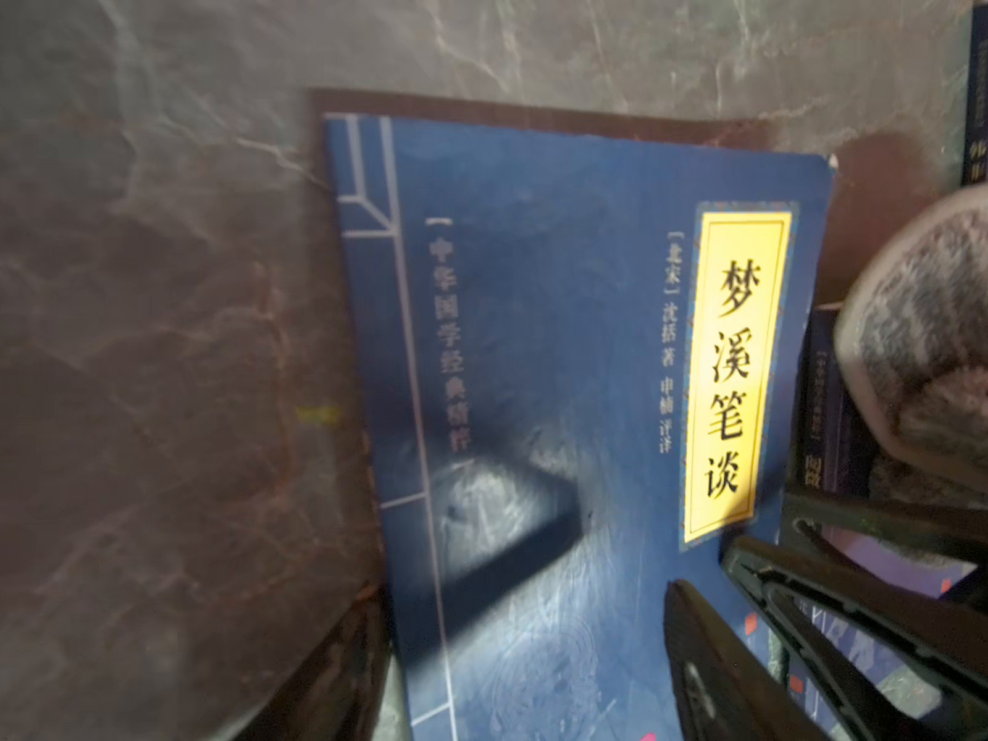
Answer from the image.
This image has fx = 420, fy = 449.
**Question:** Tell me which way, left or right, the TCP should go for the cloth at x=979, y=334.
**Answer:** It's right for the cloth at x=979, y=334.

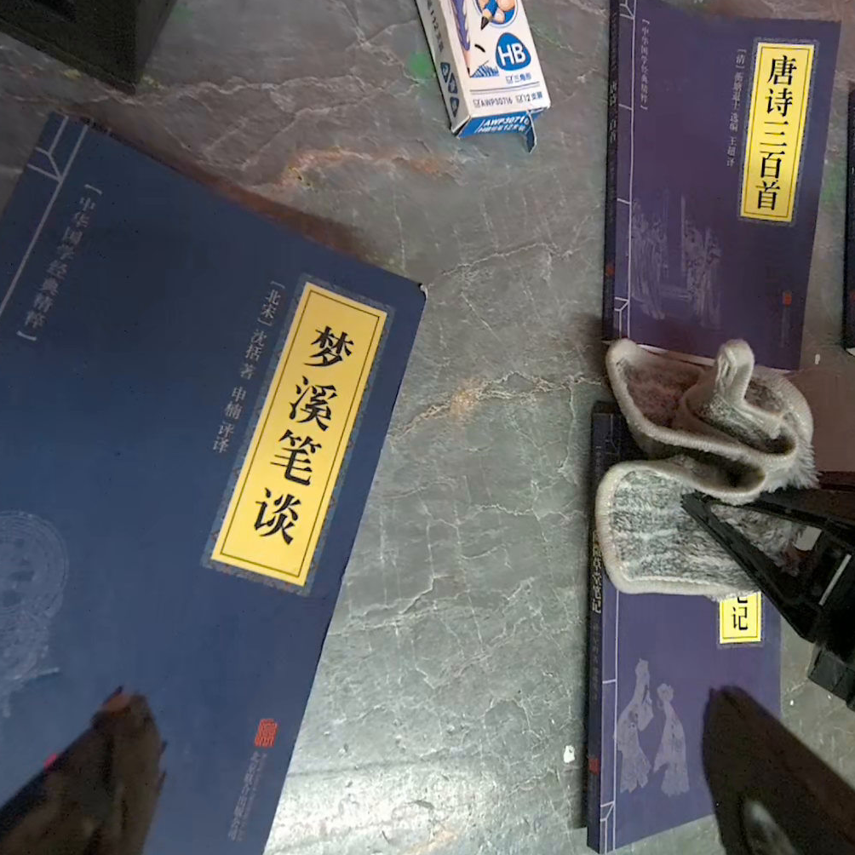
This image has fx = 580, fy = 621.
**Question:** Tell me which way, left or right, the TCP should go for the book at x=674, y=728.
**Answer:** It's right for the book at x=674, y=728.

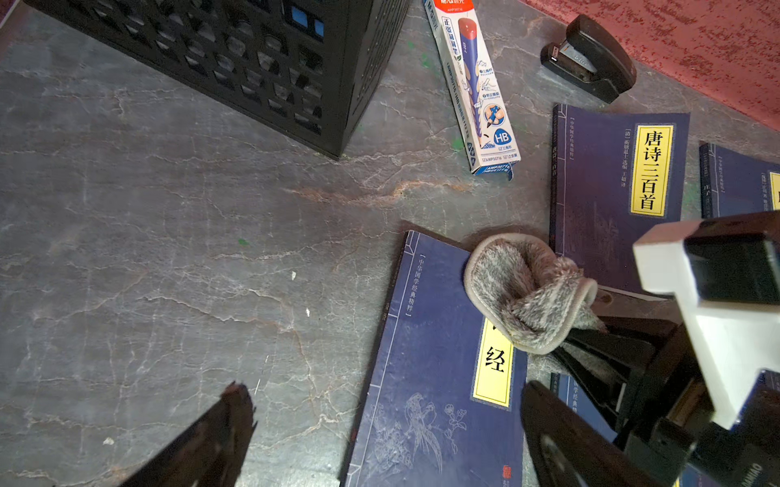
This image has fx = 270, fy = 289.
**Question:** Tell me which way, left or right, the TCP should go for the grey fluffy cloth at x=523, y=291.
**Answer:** It's right for the grey fluffy cloth at x=523, y=291.

